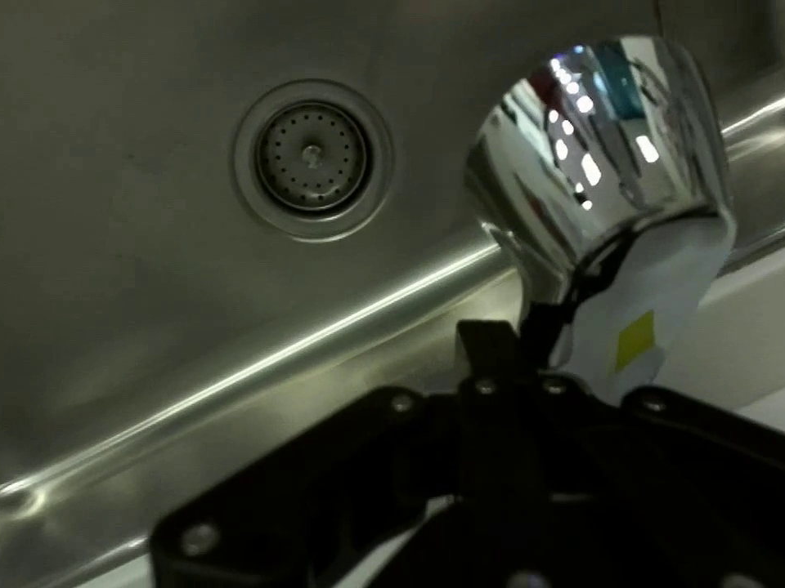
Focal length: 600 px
the drain near (310, 160) how wide
No need to be exact. Reply in plain English.
I'd put it at 76 millimetres.
